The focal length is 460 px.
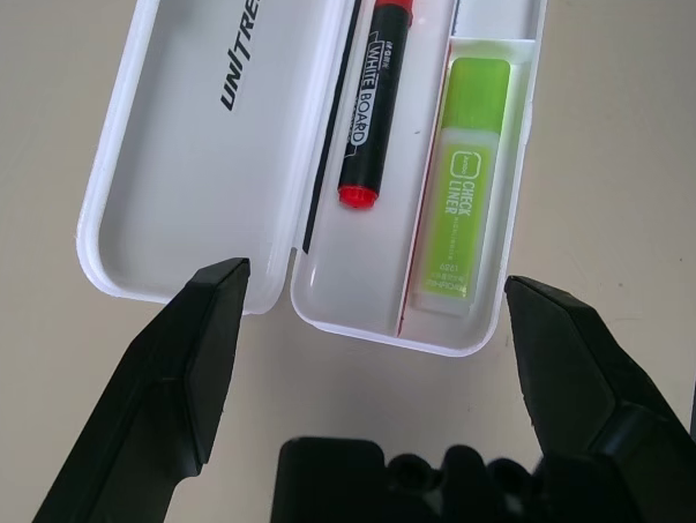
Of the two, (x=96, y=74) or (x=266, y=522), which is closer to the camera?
(x=266, y=522)

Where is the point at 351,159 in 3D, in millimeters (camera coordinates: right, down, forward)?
(1, -44, 199)

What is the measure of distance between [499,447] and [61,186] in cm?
25.0

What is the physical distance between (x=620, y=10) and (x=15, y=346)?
0.330 meters

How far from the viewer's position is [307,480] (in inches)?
2.34

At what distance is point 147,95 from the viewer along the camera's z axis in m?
0.138

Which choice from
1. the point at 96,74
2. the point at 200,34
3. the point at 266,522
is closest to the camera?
the point at 200,34

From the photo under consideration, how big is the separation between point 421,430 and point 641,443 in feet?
0.389

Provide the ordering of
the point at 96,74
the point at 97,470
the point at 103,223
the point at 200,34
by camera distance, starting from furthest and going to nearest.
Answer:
the point at 96,74, the point at 200,34, the point at 103,223, the point at 97,470

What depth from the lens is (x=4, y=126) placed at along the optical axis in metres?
0.260

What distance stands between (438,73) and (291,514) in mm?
199

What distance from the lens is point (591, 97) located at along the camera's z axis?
19.6 centimetres

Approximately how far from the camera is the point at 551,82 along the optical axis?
0.201m

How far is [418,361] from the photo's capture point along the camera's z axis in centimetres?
18.9

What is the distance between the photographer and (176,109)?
14.8 cm

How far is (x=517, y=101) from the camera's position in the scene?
0.199 meters

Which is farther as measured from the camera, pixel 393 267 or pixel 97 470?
pixel 393 267

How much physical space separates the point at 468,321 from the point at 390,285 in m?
0.035

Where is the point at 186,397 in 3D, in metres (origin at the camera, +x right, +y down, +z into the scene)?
(-0.029, 0.024, 0.080)

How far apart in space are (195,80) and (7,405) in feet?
0.632

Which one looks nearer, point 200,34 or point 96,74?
point 200,34

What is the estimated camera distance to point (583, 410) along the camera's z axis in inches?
3.31

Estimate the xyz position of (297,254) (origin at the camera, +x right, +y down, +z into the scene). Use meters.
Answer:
(-0.023, -0.003, 0.203)
